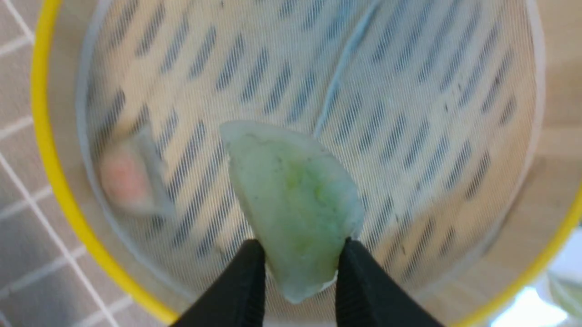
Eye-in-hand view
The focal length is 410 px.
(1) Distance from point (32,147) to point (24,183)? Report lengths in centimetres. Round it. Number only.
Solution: 2
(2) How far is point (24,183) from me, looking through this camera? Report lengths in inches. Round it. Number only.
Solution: 8
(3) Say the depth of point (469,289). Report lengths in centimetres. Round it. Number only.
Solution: 21
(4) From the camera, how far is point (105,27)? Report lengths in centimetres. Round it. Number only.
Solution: 20
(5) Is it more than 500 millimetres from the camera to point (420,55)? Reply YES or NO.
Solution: NO
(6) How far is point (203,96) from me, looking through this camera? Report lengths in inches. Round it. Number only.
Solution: 8
